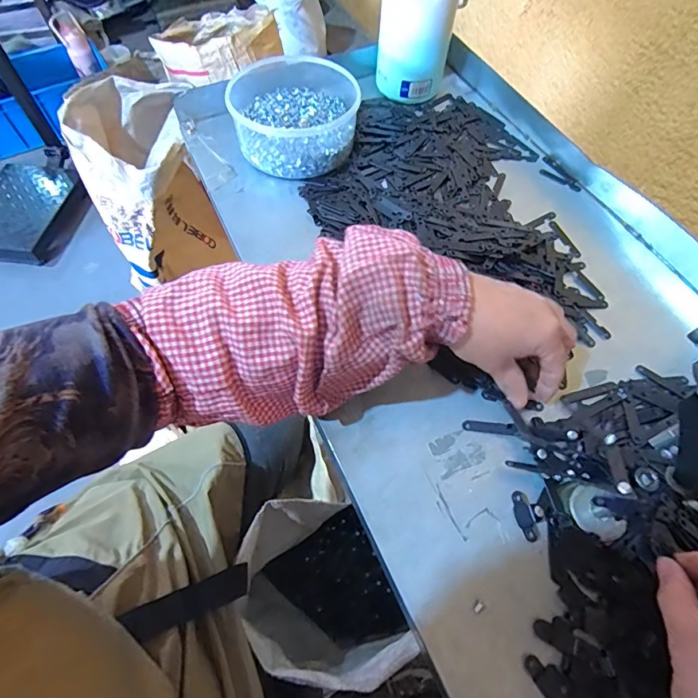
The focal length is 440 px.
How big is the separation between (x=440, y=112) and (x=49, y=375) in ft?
1.830

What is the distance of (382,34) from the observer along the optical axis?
1.747ft

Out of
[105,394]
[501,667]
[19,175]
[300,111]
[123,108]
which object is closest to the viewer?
[105,394]

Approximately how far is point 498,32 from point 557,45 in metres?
0.258

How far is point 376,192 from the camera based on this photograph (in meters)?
0.496

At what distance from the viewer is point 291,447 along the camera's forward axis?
676mm

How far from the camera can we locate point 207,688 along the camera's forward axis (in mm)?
390

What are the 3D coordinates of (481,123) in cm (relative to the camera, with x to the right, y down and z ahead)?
(17.7, -30.2, 57.0)

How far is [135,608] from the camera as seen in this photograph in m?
0.405

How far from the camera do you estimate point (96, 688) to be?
25.3cm

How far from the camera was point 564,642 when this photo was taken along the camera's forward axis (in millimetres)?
296

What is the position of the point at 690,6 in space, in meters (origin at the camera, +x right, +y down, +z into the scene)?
(0.753, -0.758, 0.924)

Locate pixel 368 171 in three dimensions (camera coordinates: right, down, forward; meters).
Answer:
(0.024, -0.214, 0.516)

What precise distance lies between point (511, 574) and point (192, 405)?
251 millimetres

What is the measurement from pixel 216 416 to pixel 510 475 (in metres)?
0.229

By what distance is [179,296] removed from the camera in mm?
296

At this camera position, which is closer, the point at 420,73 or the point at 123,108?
the point at 420,73

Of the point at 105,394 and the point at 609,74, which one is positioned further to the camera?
the point at 609,74

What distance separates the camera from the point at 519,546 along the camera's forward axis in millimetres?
324

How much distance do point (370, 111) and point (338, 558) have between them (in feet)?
2.236

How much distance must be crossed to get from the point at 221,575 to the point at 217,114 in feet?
1.811

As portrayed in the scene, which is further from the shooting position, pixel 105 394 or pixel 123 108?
pixel 123 108

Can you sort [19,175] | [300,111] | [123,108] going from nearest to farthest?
[300,111], [123,108], [19,175]
